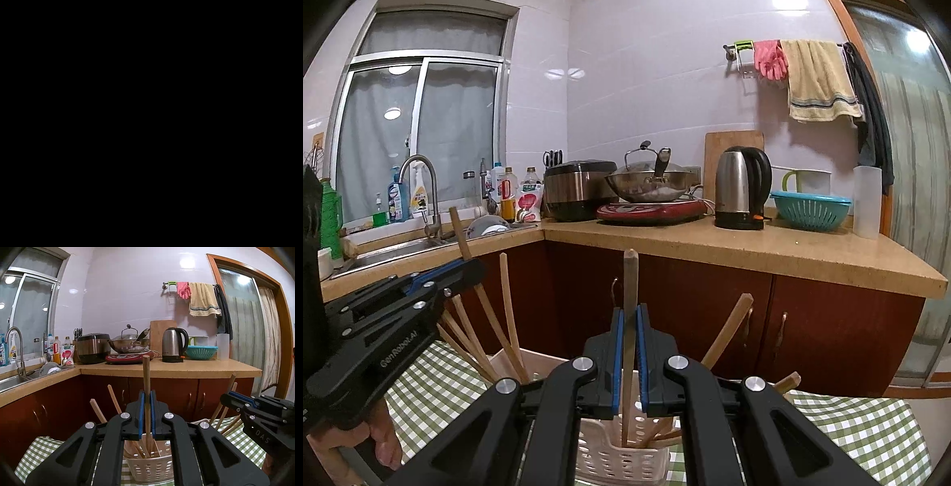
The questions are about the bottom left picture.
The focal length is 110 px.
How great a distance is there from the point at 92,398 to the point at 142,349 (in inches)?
19.57

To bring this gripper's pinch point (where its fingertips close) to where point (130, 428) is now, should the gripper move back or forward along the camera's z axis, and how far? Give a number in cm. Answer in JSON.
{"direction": "back", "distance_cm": 6.0}

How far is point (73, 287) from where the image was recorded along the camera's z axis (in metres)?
0.980

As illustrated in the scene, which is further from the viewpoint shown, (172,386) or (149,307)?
(149,307)

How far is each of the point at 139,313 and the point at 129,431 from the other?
1.160 metres

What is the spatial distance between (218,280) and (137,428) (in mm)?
1410

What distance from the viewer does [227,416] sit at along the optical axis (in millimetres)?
491

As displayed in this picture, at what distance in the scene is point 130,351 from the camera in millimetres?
779

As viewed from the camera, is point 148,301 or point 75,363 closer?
point 75,363

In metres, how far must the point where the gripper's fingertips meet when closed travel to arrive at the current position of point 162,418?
0.055

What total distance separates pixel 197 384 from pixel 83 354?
787mm

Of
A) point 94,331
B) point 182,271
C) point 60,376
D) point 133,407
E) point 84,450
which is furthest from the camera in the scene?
point 94,331

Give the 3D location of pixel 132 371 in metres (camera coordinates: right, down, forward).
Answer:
(-0.079, 0.026, 0.573)

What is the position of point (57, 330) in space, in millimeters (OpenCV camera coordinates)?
(-992, -393, 915)

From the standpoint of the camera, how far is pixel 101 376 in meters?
0.639

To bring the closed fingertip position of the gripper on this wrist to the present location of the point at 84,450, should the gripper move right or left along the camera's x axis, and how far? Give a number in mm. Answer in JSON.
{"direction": "left", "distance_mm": 35}

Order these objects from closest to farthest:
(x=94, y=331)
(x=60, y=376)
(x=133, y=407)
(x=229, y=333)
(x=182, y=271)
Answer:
(x=133, y=407) < (x=60, y=376) < (x=229, y=333) < (x=182, y=271) < (x=94, y=331)

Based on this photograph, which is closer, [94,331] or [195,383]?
[195,383]

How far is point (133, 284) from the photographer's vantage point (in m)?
1.022

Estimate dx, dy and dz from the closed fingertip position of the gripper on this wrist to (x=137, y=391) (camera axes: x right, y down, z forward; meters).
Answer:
(-0.052, 0.102, 0.464)

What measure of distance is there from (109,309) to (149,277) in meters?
0.587

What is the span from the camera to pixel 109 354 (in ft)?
3.044

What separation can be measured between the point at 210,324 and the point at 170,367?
72.2 cm

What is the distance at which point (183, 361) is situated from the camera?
2.580 feet

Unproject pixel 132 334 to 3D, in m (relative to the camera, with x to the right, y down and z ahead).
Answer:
(-0.096, -0.205, 0.718)

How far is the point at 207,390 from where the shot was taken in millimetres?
507

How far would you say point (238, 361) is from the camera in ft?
3.658
